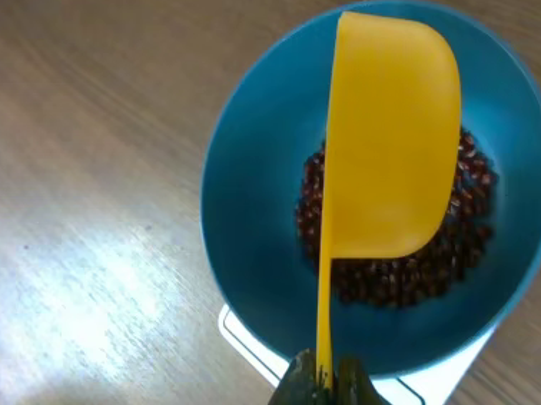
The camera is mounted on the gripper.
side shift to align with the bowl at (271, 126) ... 3.6 cm to the left.
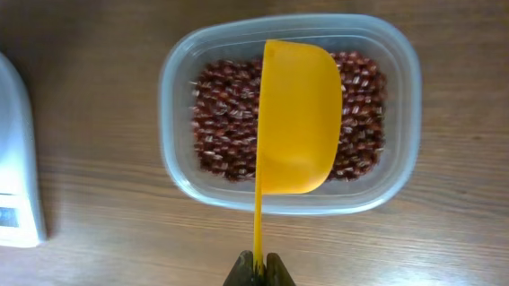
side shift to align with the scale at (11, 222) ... 27.5 cm to the left.
